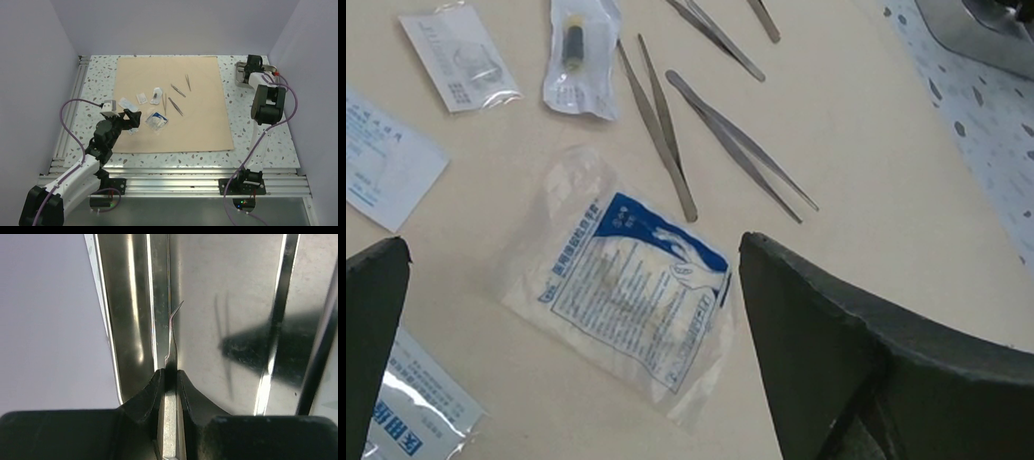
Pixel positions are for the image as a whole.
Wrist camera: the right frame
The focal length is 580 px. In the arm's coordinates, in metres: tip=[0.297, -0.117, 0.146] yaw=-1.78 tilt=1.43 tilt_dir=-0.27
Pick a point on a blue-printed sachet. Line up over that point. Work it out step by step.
Blue-printed sachet: pixel (619, 286)
Where the gripper would land: (461, 358)
Error right in the picture ≈ 0.075 m
Error up in the picture ≈ 0.041 m
Picture right, in the arm's axes = (cos(yaw), sin(yaw)) = (cos(-1.78), sin(-1.78)) = (-0.208, -0.978)
Picture up, in the arm's axes = (-sin(yaw), cos(yaw)) = (0.978, -0.208)
Move = error right * picture right + error up * picture up = 0.075 * (-0.208, -0.978) + 0.041 * (0.978, -0.208) = (0.024, -0.082) m
Target = tip + move = (0.297, -0.117) + (0.024, -0.082) = (0.321, -0.199) m
Length of the move = sqrt(0.024^2 + (-0.082)^2) = 0.085 m
Lined up before the move (within 0.02 m)? 0.085 >= 0.02, so no
